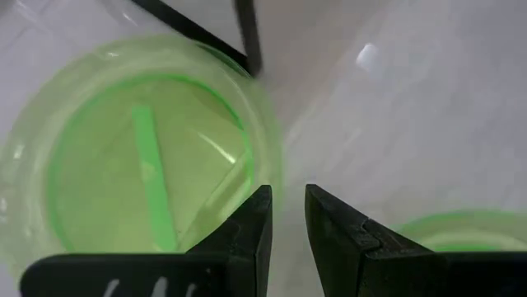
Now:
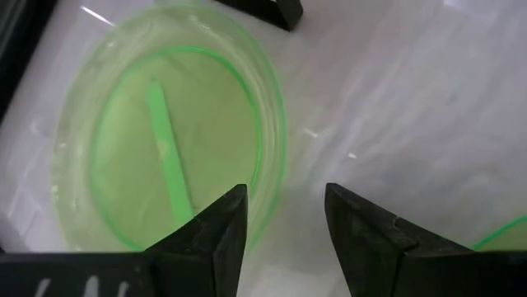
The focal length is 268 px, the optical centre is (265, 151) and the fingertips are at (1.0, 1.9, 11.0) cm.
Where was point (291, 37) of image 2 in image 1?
[253, 83]
